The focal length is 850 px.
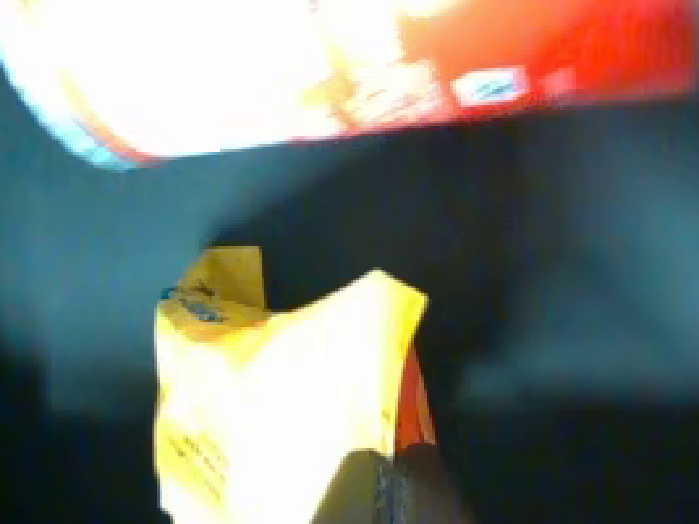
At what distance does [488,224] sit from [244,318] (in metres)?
0.06

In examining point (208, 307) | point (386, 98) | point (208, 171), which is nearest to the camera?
point (386, 98)

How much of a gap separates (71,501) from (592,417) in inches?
5.03

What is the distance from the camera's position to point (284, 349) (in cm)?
12.1

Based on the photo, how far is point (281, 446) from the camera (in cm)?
12.0

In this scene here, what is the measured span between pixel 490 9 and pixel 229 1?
0.04 meters

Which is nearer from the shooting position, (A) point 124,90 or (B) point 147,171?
(A) point 124,90

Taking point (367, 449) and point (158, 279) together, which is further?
point (158, 279)

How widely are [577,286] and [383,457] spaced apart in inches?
3.61

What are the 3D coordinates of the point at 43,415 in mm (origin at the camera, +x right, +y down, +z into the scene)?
(-75, 37, 215)

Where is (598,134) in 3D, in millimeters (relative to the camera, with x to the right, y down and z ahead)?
(50, -25, 166)

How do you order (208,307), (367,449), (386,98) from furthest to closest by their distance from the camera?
(208,307) > (386,98) > (367,449)

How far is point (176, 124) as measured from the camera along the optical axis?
0.14m

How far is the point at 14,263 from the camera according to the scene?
21.2cm

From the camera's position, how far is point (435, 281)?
181 millimetres

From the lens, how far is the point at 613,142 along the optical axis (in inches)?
6.51

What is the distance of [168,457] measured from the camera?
0.499 ft

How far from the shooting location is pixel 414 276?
182 mm

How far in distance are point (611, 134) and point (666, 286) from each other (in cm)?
3.2

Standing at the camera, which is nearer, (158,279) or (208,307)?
(208,307)

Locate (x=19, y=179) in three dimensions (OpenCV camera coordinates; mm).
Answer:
(-80, -20, 209)

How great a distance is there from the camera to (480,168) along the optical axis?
174 mm
